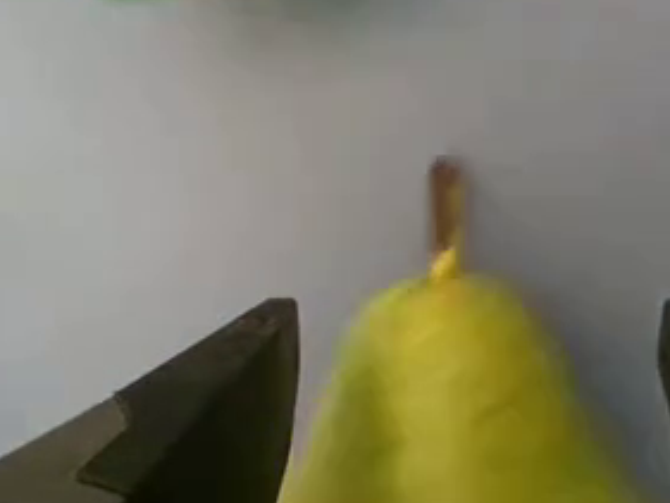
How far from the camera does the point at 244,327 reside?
0.092 meters

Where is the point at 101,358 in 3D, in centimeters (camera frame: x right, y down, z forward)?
(-5.2, 2.4, 18.1)

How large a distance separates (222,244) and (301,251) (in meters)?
0.018

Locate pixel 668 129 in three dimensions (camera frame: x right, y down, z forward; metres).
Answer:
(0.055, -0.020, 0.122)

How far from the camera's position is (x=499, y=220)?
0.137 meters

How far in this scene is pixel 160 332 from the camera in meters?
0.173

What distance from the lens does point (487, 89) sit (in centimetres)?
13.4

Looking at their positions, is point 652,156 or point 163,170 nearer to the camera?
point 652,156

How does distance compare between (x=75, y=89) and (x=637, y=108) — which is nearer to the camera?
(x=637, y=108)

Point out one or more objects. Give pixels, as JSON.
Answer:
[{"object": "yellow pear", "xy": [456, 423]}]

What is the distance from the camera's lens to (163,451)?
65mm

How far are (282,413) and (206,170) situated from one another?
0.079 meters

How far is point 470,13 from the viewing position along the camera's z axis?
0.437ft

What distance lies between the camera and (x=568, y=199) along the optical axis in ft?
0.429

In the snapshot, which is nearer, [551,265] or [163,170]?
[551,265]

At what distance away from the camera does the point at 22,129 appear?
18.2cm

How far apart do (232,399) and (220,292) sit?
0.088 meters
